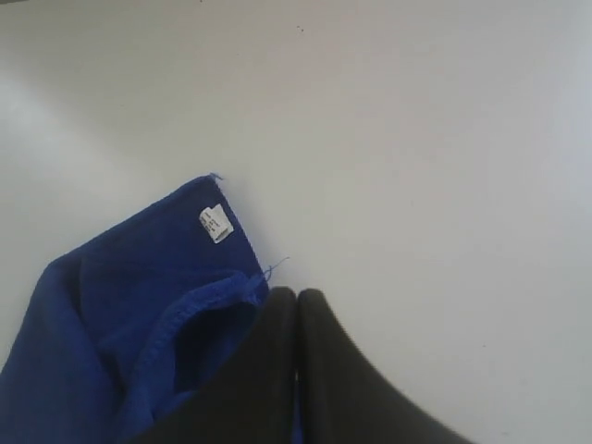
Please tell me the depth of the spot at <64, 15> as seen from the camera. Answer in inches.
20.2 inches
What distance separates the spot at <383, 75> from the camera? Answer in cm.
38.9 centimeters
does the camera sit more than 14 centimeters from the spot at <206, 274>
Yep
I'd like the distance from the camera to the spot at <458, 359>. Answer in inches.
11.1 inches
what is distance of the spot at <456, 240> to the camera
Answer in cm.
31.5 centimeters
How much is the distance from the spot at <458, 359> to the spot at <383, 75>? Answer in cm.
23.3 centimeters
